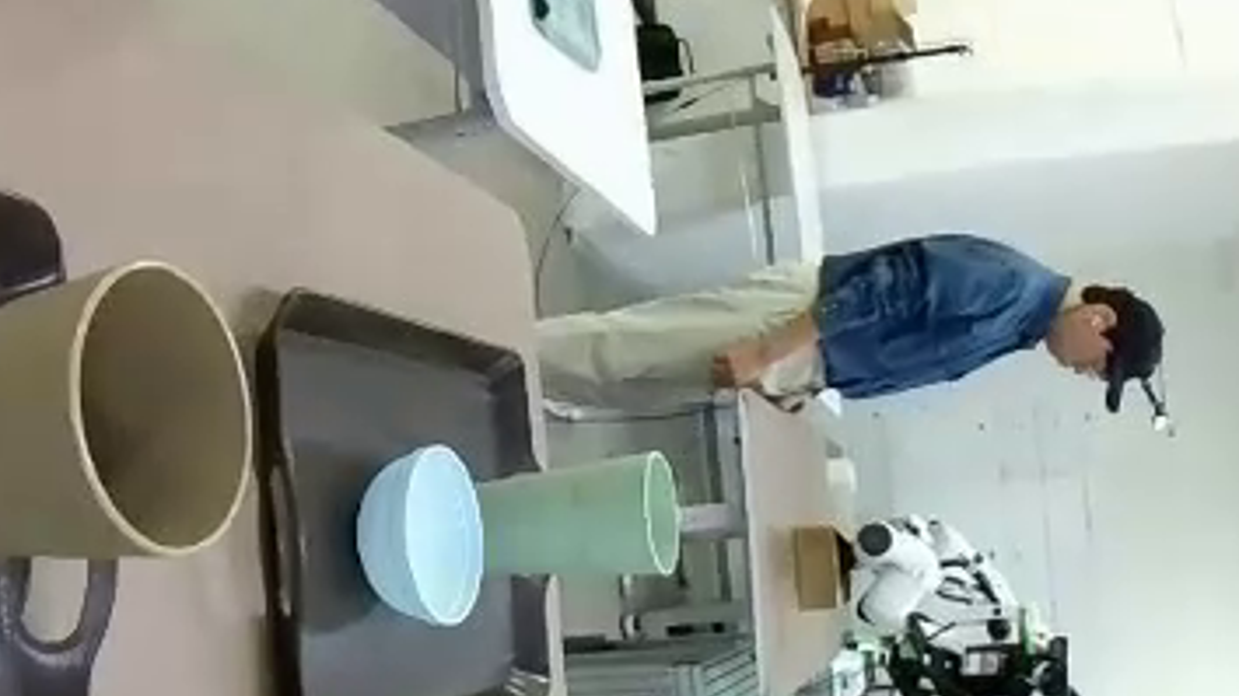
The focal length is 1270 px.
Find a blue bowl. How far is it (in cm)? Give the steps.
Pixel: (421, 512)
Edges: (420, 449), (420, 620)
Size in the image = 620 - 449 = 171 px
True size: about 10.3 cm
Distance from the camera = focal length * true size / size in the image = 1270 * 10.3 / 171 = 76.5 cm
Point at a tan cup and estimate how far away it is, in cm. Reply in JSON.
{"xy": [64, 424], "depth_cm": 31.9}
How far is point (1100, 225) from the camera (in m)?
4.590
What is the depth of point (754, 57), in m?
4.232
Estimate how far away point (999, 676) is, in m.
1.053
